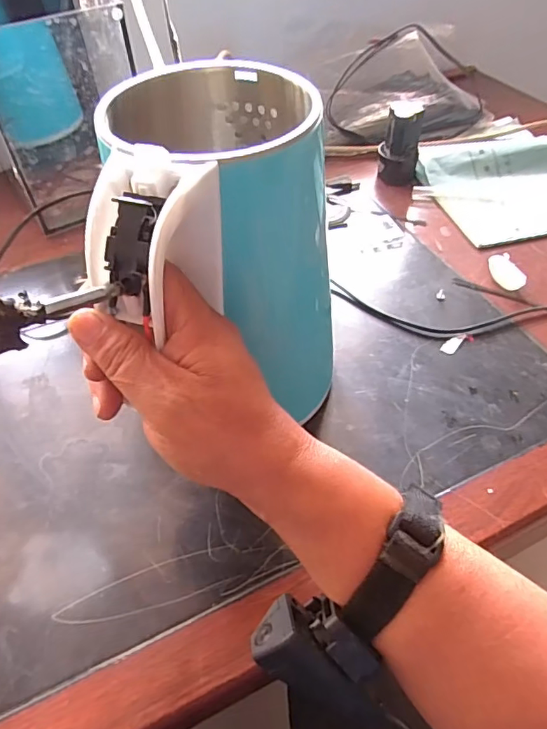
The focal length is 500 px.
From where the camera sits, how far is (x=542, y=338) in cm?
45.6

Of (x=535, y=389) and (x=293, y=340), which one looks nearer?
(x=293, y=340)

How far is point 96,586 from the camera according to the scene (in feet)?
1.053

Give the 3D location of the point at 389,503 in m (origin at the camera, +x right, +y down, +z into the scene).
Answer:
(0.057, 0.068, 0.243)

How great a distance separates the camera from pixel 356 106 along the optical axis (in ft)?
2.290

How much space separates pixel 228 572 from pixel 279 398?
12.5 centimetres

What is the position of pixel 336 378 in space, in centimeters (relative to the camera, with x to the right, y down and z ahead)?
(5.4, 1.2, 42.6)

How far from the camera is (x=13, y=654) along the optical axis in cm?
29.4

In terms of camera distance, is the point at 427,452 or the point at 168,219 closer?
the point at 168,219

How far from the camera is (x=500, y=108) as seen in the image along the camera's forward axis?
2.660ft

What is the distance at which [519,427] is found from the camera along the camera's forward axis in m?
0.391

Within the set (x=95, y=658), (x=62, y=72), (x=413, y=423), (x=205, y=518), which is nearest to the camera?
(x=95, y=658)

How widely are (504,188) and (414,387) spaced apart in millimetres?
334

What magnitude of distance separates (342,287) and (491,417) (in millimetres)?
188

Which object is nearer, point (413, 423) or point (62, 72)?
point (413, 423)

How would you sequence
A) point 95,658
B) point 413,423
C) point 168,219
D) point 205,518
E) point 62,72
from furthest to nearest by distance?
point 62,72 → point 413,423 → point 205,518 → point 95,658 → point 168,219

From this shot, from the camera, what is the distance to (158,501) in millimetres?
356

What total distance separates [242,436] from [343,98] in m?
0.647

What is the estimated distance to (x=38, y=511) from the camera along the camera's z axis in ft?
1.160

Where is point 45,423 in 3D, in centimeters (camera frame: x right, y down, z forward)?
(-18.2, 4.7, 39.8)

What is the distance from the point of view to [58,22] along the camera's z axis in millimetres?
445

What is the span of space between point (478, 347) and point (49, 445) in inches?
14.55

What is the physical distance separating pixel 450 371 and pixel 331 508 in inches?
9.40
